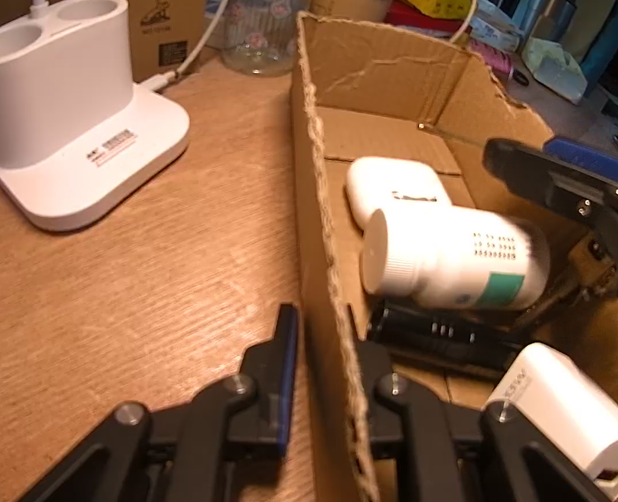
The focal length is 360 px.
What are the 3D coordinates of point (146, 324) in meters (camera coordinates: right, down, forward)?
(-0.061, 0.028, 0.121)

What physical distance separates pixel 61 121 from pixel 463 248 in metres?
0.18

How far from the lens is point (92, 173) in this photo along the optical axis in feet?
0.45

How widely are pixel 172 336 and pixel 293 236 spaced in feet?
0.23

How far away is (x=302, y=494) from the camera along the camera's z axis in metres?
0.10

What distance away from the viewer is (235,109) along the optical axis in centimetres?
20.6

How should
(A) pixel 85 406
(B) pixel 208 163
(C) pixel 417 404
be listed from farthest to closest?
1. (B) pixel 208 163
2. (A) pixel 85 406
3. (C) pixel 417 404

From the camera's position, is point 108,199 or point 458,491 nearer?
point 458,491

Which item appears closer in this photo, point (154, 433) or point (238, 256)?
point (154, 433)

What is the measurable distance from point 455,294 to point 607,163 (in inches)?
3.56

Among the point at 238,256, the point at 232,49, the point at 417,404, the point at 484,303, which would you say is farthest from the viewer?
the point at 232,49

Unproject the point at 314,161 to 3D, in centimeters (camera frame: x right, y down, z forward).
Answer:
(0.2, -2.4, 9.2)

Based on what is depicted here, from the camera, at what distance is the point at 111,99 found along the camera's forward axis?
0.15m

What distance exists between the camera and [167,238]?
14.4cm

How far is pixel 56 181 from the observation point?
0.428 ft

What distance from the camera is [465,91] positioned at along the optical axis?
20.2 cm

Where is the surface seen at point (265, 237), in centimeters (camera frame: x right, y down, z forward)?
(-1.9, -0.6, 15.6)

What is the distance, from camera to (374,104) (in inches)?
8.78

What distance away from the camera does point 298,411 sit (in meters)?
0.12

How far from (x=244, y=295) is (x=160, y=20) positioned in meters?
0.18

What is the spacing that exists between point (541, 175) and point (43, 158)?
0.711 ft

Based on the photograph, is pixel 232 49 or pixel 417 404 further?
pixel 232 49

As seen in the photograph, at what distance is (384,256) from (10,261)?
15.9 centimetres
